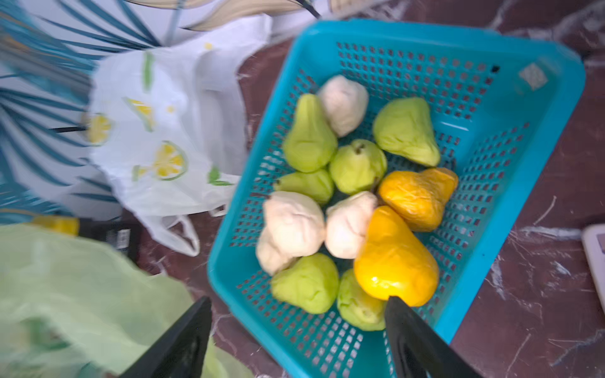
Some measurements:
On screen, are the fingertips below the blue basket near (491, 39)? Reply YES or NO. YES
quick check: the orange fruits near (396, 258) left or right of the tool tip right
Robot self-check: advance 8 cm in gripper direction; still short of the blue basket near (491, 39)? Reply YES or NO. YES
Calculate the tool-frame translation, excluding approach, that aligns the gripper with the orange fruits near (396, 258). 3.5 in to the right and 2.1 in down
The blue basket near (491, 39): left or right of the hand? right
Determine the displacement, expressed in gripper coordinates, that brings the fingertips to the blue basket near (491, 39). 6.5 in to the right, 4.4 in up and 6.0 in forward
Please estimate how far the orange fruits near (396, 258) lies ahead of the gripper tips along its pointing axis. 3.3 in
